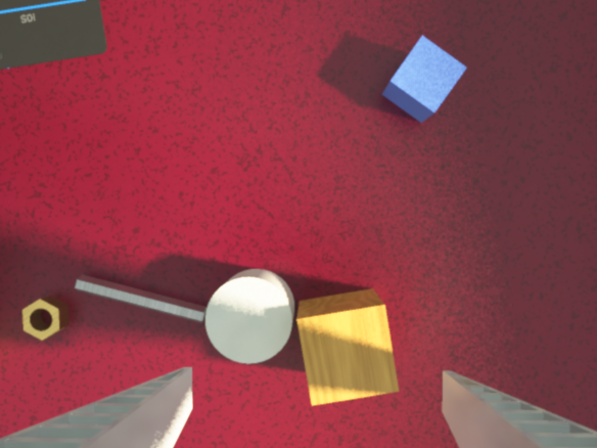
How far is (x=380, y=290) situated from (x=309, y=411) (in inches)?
2.57

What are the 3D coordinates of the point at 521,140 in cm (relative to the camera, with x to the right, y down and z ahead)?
(10.1, -3.7, 20.2)

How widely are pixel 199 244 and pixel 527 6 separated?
0.181 meters

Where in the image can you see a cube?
[347,347]

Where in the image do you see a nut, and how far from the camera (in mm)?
(37, 322), 208 mm

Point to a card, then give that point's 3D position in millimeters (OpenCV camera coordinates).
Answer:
(39, 23), at (-116, -90, 206)

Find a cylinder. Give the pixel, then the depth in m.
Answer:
[250,316], 0.184 m

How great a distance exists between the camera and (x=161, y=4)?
20.5 cm

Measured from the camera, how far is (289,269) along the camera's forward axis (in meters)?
0.208

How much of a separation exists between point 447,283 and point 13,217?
201 millimetres

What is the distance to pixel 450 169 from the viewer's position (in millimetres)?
204

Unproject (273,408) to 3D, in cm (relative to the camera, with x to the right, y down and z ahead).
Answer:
(-1.2, 8.6, 21.1)

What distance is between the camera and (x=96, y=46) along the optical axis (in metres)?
0.206

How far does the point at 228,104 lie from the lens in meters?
0.206

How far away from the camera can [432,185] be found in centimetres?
20.4

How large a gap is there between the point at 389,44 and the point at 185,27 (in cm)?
9.2

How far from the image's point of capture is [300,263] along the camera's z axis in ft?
0.681

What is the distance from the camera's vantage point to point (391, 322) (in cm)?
20.7
